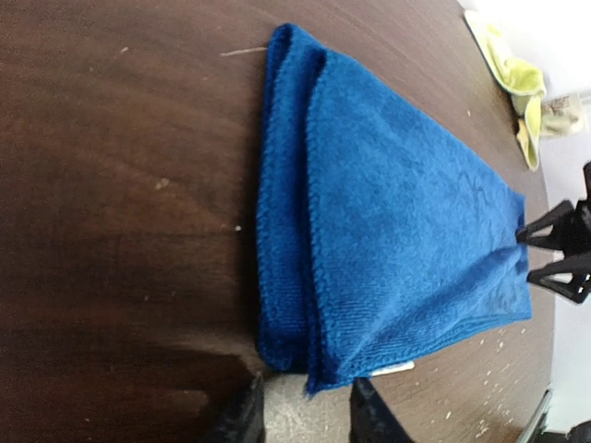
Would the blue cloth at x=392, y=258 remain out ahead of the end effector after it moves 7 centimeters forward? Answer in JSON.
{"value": false}
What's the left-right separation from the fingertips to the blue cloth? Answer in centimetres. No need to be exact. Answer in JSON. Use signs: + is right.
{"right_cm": 4}
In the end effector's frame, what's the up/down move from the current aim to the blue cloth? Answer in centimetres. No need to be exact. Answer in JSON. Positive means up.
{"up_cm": 2}
